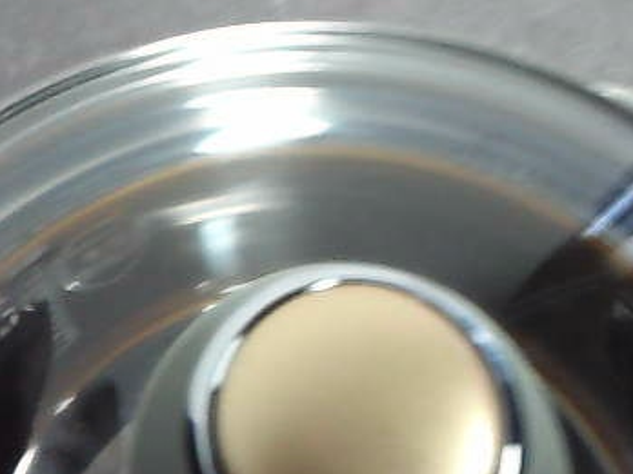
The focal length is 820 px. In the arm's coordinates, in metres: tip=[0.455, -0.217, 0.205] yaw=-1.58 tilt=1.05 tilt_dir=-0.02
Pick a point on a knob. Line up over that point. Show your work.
Knob: pixel (366, 424)
Going straight down, the gripper lands at: (331, 325)
Offset right in the image ≈ 0.004 m
Offset up in the image ≈ -0.021 m
Image right, in the arm's axes = (cos(yaw), sin(yaw)) = (cos(-1.58), sin(-1.58)) = (-0.009, -1.000)
Image up, in the arm's axes = (-sin(yaw), cos(yaw)) = (1.000, -0.009)
Move = offset right × image right + offset up × image up = 0.004 × (-0.009, -1.000) + (-0.021) × (1.000, -0.009) = (-0.021, -0.004) m
Goal = tip + move = (0.455, -0.217) + (-0.021, -0.004) = (0.434, -0.221) m
Length of the move = √((-0.021)² + (-0.004)²) = 0.021 m
Lined up before moving (within 0.02 m)? 0.021 ≥ 0.02, so no
